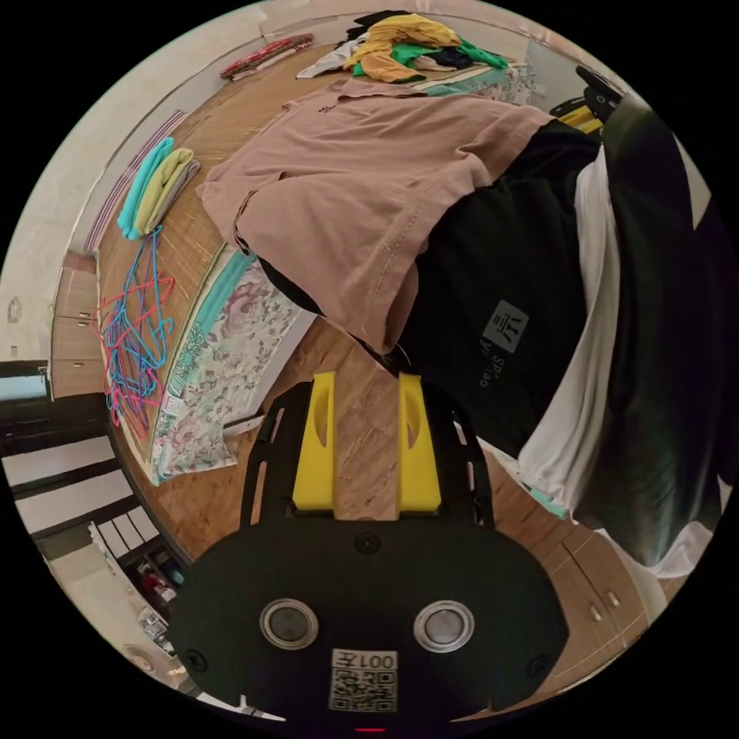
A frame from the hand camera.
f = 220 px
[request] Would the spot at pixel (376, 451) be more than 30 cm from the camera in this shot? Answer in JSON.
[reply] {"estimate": true}
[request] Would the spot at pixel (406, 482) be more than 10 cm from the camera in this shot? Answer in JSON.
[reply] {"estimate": false}
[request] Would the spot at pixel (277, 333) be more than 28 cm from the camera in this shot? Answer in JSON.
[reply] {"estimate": true}
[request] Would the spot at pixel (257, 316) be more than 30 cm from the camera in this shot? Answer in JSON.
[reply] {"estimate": true}
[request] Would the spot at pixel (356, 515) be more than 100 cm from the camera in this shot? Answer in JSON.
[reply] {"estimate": false}
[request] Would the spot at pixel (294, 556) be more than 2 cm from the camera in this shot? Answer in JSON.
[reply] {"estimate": true}
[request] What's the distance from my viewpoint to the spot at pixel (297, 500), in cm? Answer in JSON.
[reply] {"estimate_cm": 6.1}
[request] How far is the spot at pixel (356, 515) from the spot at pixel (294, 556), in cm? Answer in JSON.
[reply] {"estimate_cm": 88.9}
